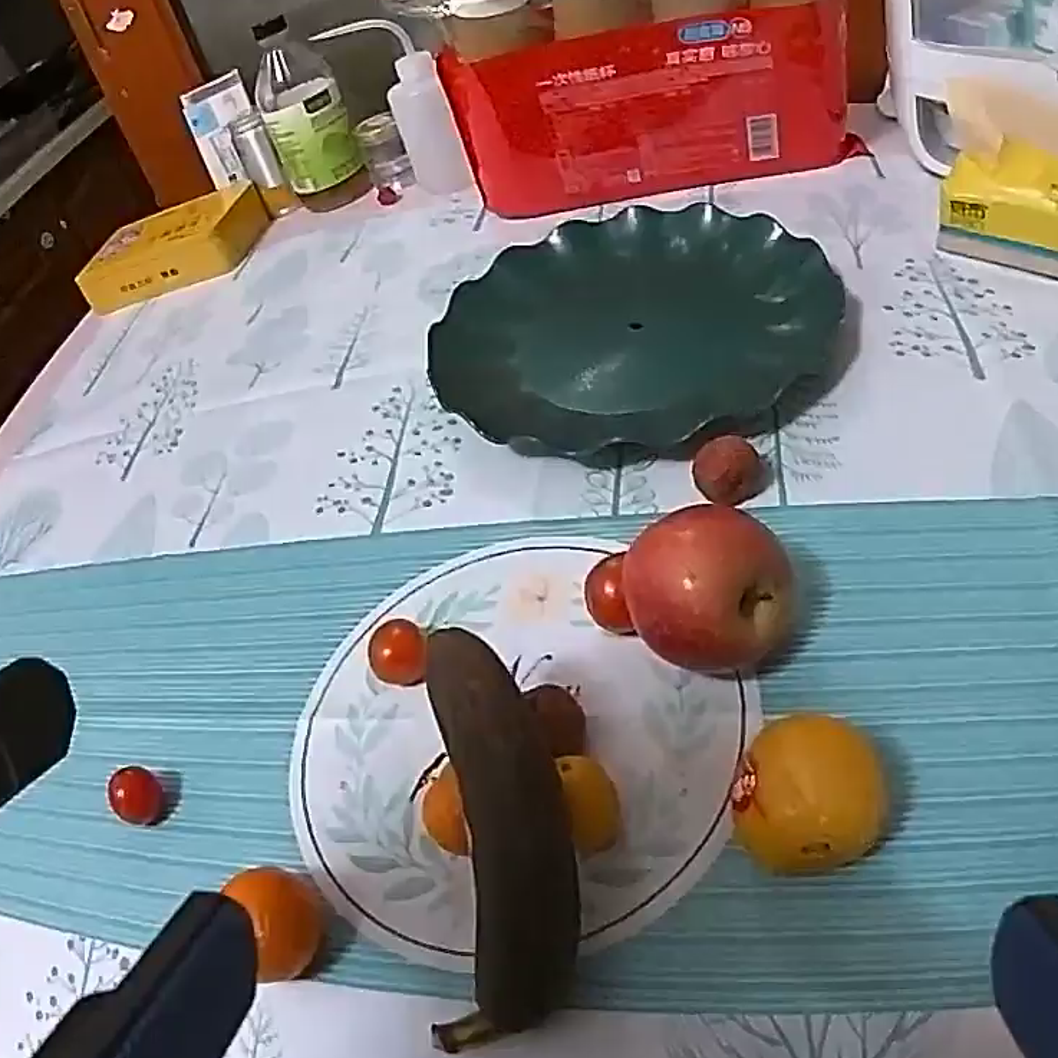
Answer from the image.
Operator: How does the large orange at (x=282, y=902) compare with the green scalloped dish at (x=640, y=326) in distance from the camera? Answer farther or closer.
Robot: Closer.
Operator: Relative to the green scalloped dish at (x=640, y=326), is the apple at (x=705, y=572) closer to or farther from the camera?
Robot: Closer.
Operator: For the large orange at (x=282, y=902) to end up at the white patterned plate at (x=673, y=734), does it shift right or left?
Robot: Right.
